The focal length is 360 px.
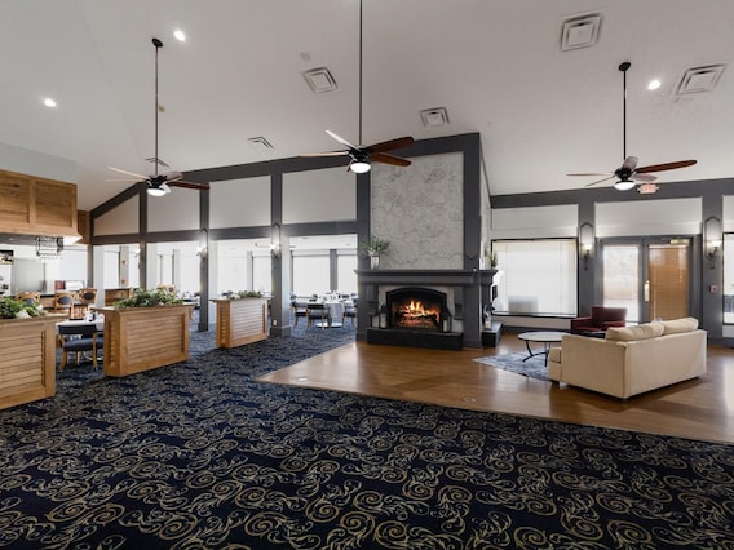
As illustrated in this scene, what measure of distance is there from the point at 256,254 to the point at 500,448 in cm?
1594

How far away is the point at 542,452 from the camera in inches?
113

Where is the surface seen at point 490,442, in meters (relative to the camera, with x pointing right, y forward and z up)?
(1.08, 3.08, -1.45)

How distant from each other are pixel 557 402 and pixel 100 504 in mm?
4200

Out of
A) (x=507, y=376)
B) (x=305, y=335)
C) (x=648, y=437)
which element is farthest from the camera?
(x=305, y=335)

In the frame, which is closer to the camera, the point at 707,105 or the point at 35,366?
the point at 35,366

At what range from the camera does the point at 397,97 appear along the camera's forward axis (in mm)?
6154

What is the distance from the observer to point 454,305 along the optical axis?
7.14 meters

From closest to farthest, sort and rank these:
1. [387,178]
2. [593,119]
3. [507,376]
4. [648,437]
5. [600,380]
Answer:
[648,437]
[600,380]
[507,376]
[593,119]
[387,178]

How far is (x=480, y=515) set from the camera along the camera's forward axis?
2133mm

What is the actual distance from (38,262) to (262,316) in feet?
25.0

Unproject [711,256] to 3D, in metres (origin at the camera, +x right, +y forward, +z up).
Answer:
(7.40, 7.38, 0.40)

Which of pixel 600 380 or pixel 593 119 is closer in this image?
pixel 600 380

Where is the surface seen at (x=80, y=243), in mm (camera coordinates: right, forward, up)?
(-8951, 11729, 993)

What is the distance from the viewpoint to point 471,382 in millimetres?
4784

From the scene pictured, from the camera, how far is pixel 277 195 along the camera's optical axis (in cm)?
895

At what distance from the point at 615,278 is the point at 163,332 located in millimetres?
9547

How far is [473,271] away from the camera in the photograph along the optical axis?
683cm

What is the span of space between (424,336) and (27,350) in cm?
582

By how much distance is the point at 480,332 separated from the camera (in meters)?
7.00

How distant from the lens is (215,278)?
32.4 ft

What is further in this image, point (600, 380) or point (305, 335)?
point (305, 335)

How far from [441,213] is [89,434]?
6167mm
